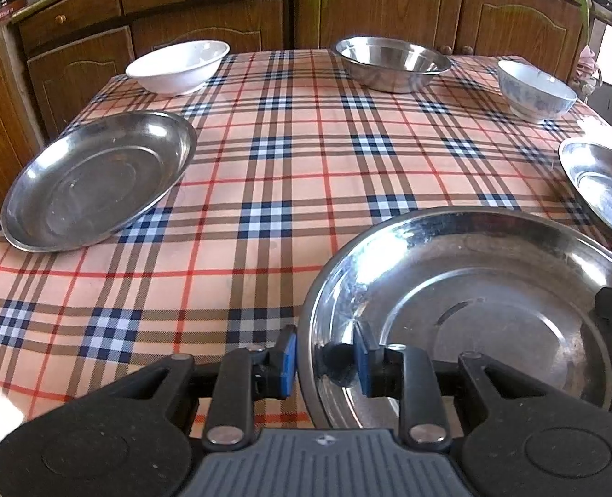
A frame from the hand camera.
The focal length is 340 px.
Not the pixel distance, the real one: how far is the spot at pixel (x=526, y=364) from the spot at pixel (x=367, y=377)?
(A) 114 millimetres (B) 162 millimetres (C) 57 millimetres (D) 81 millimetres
(A) 114 millimetres
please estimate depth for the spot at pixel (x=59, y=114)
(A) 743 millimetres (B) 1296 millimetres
(A) 743 millimetres
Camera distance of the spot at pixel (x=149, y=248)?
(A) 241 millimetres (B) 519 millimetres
(A) 241 millimetres
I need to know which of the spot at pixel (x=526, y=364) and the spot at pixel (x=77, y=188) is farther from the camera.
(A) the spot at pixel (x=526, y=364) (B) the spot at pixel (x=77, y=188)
(B) the spot at pixel (x=77, y=188)
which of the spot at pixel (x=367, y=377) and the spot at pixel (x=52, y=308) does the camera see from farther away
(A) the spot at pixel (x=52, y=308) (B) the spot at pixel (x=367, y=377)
(A) the spot at pixel (x=52, y=308)
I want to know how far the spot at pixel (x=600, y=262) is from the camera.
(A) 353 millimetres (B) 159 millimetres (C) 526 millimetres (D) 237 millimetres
(B) 159 millimetres
